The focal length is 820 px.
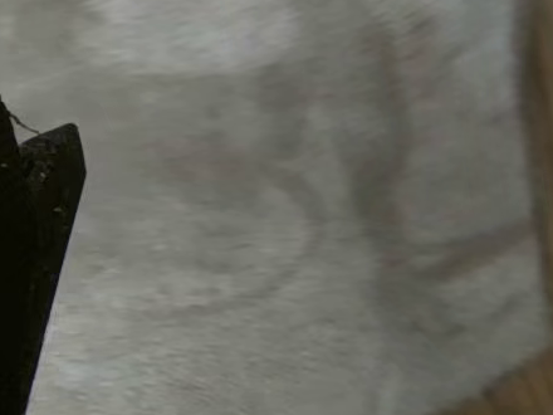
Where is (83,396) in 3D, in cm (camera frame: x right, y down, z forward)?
(-9.9, 9.6, 42.2)

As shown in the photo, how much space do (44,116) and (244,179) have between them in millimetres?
86

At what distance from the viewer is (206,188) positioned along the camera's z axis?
35.5cm

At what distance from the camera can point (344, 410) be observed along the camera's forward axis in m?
0.438

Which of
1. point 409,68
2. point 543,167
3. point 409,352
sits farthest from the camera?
point 409,352

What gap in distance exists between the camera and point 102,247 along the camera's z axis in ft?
1.205

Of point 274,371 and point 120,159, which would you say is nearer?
point 120,159

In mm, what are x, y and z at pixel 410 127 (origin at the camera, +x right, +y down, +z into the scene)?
(57, -34, 346)

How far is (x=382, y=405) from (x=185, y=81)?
0.212 m

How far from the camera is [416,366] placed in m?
0.421

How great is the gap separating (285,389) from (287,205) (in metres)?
0.115

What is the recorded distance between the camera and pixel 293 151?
0.348 meters

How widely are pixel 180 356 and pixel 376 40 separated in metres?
0.187

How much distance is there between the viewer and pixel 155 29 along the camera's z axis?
0.312 meters

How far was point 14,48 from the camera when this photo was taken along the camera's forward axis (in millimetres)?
311

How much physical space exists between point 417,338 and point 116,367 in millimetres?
152

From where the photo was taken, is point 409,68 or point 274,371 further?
point 274,371

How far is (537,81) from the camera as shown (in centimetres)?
35.8

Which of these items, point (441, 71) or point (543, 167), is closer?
point (441, 71)

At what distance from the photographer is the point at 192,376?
0.420m

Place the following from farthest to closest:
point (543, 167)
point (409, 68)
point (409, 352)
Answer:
point (409, 352)
point (543, 167)
point (409, 68)

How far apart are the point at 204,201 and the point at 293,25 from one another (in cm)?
8.9

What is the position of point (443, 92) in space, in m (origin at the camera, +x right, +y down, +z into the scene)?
(0.069, -0.048, 0.338)
